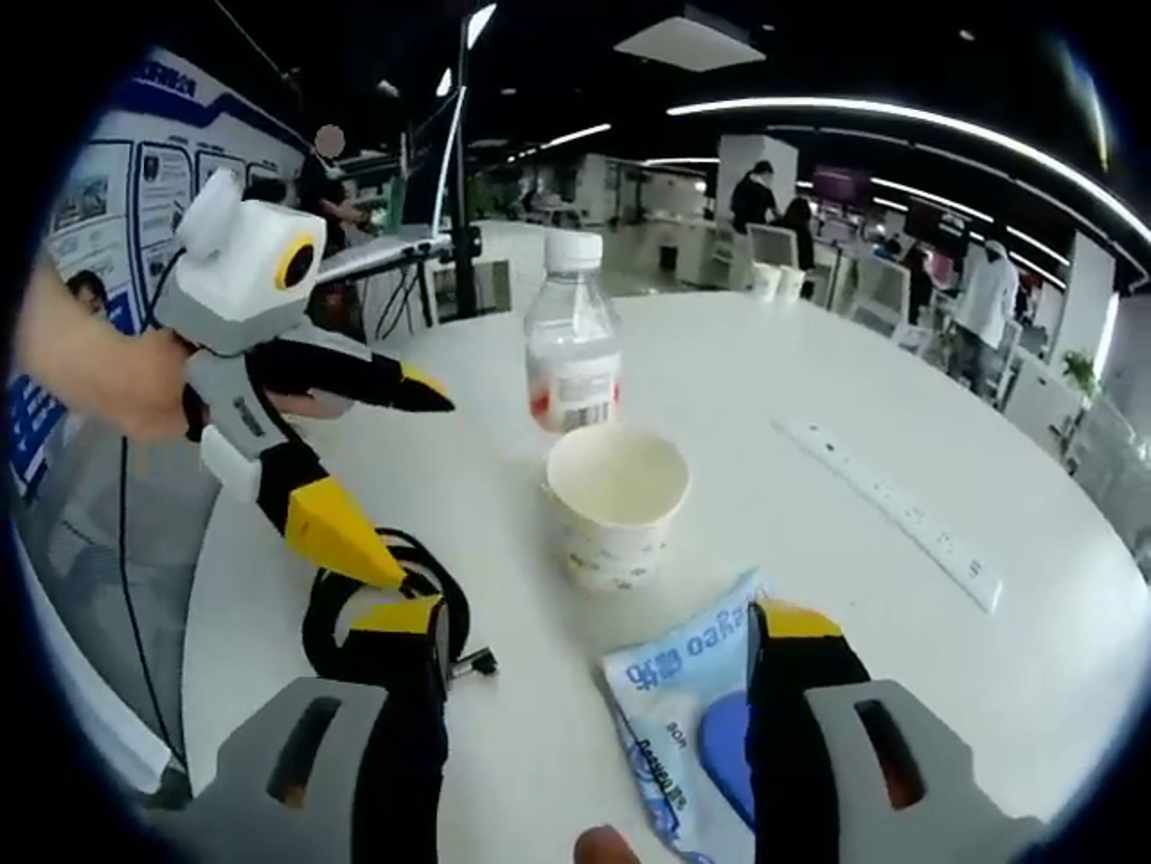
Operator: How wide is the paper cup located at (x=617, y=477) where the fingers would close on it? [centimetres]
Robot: approx. 5.4 cm
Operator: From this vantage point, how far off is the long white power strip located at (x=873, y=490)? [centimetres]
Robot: approx. 27.8 cm
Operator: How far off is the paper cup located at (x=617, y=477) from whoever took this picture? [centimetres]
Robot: approx. 18.5 cm
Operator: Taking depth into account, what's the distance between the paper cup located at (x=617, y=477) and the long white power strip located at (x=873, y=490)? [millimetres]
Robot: approx. 263 mm
